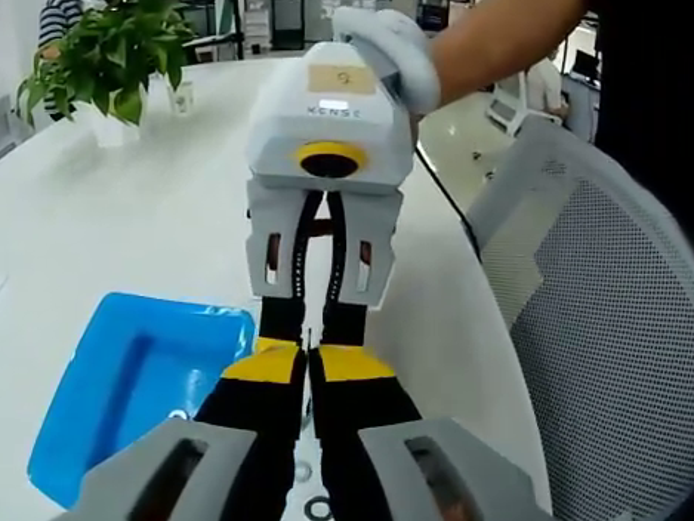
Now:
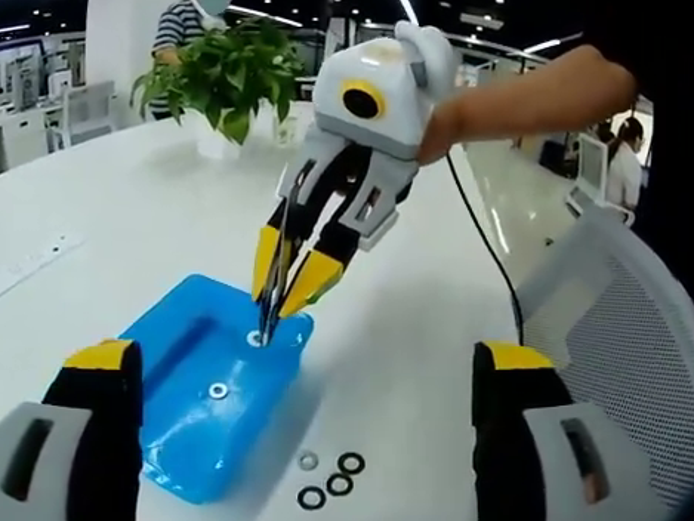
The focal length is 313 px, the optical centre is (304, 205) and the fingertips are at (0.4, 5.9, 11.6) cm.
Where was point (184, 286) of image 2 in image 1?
[103, 310]
